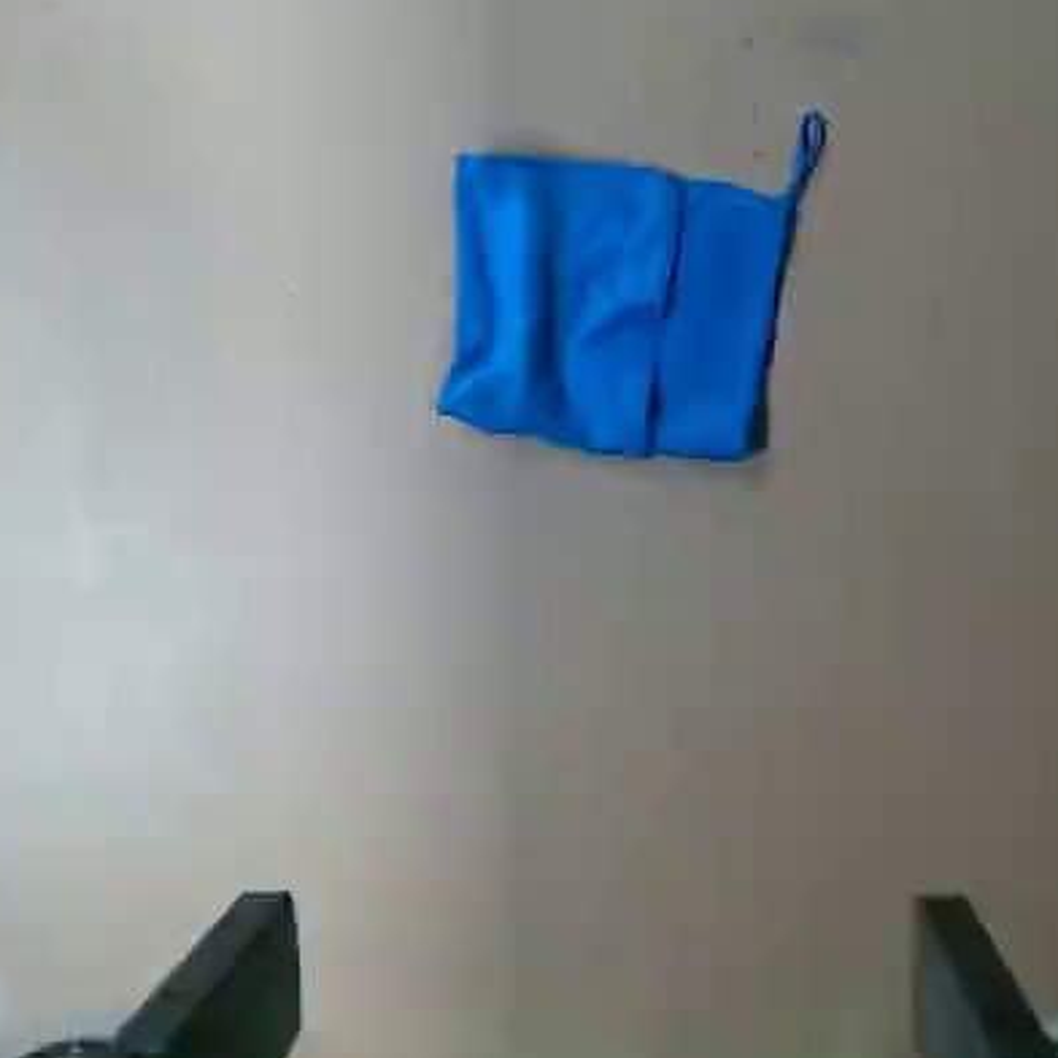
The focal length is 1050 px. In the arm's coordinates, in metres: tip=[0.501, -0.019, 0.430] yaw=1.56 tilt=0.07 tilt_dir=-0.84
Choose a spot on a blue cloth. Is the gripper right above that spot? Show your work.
Blue cloth: at (616, 284)
Where the gripper would land: (695, 512)
Offset right in the image ≈ -0.040 m
Offset up in the image ≈ 0.124 m
Image right, in the arm's axes = (cos(yaw), sin(yaw)) = (cos(1.56), sin(1.56)) = (0.011, 1.000)
Image up, in the arm's axes = (-sin(yaw), cos(yaw)) = (-1.000, 0.011)
Move = offset right * image right + offset up * image up = -0.040 * (0.011, 1.000) + 0.124 * (-1.000, 0.011) = (-0.124, -0.039) m
Target = tip + move = (0.501, -0.019) + (-0.124, -0.039) = (0.377, -0.058) m
Length of the move = sqrt((-0.124)^2 + (-0.039)^2) = 0.130 m
Lined up (within 0.02 m)? 0.130 >= 0.02, so no
